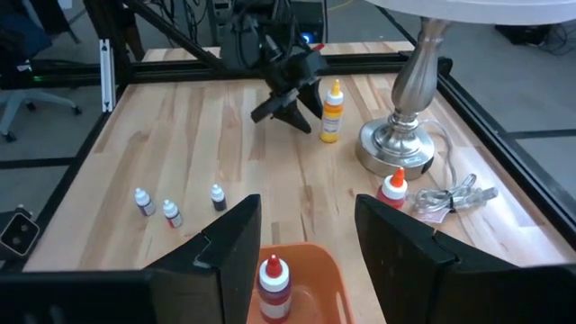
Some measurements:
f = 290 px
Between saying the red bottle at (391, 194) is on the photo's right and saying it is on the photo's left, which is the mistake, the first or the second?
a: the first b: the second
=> b
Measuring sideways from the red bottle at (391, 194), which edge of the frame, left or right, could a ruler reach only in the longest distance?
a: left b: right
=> a
